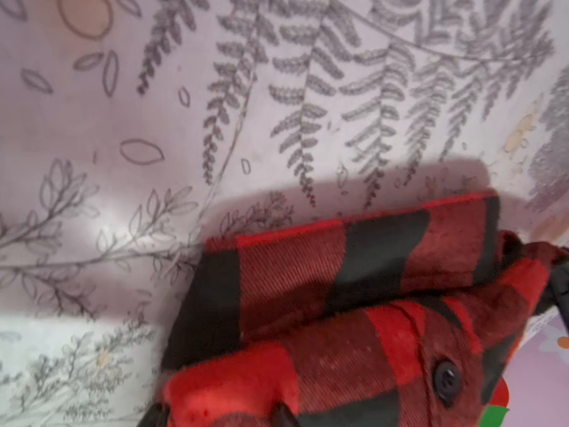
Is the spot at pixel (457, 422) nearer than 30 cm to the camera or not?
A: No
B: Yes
B
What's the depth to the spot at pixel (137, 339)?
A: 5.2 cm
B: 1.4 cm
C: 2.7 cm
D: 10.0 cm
D
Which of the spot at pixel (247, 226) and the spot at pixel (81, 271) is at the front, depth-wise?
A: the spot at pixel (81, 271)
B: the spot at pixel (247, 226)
A
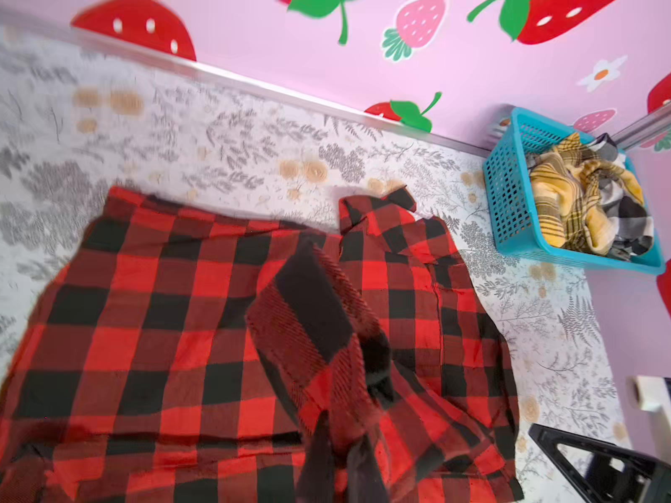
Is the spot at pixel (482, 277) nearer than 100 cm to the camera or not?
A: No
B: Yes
B
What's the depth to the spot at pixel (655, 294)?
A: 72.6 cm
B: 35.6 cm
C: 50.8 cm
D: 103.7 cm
C
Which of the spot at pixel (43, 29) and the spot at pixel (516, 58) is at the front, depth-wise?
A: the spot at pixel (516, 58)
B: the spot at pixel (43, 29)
B
